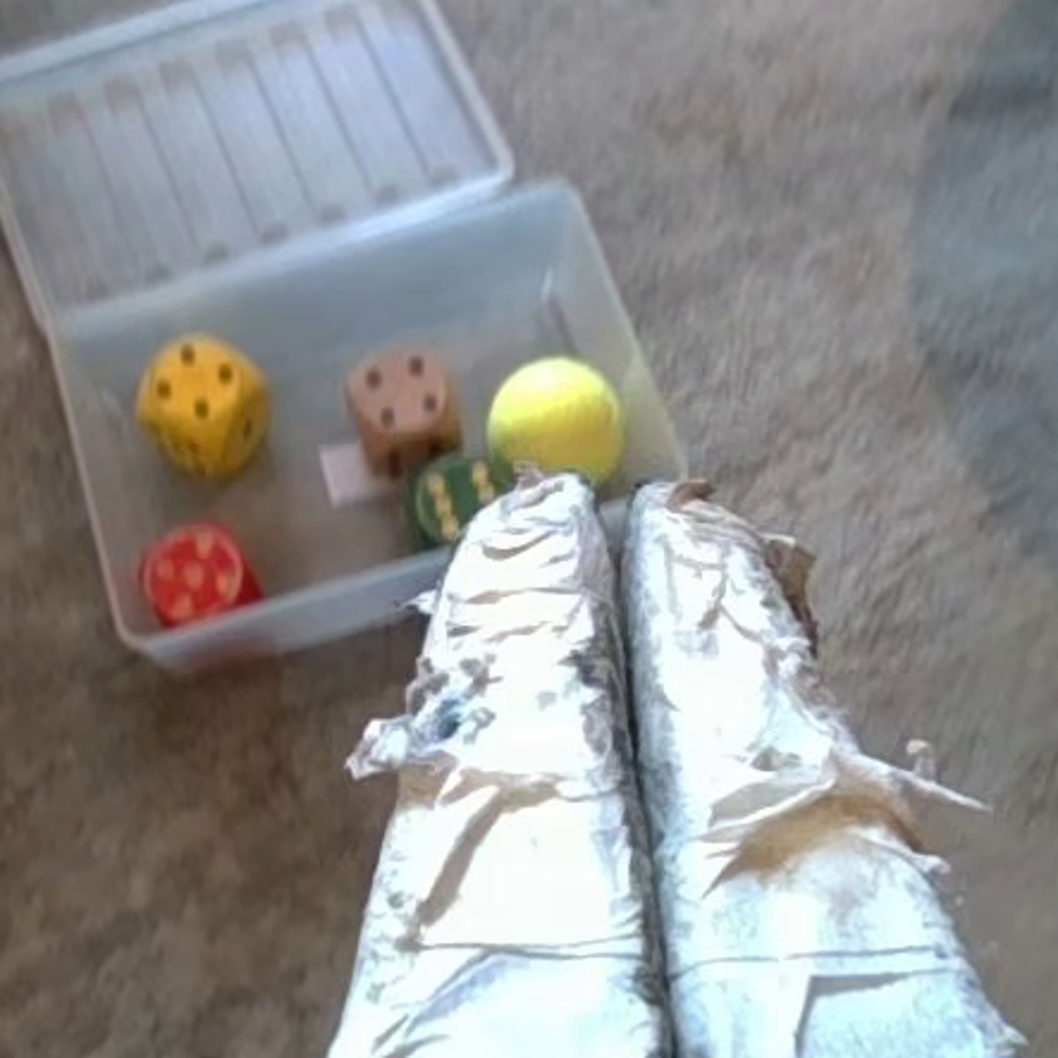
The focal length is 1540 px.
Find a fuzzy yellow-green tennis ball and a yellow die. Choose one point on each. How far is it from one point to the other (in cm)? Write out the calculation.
Fuzzy yellow-green tennis ball: at (552, 428), depth ≈ 73.6 cm
Yellow die: at (201, 404), depth ≈ 74.6 cm
Difference across the image ≈ 17.1 cm
Depth difference = 74.6 − 73.6 = 1.0 cm
Distance = √(difference across the image² + depth difference²) = √(17.1² + 1.0²) = 17.1 cm
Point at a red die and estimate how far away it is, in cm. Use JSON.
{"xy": [201, 583], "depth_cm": 71.3}
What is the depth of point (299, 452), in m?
0.79
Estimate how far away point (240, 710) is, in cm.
74.8
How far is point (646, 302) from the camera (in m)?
0.83
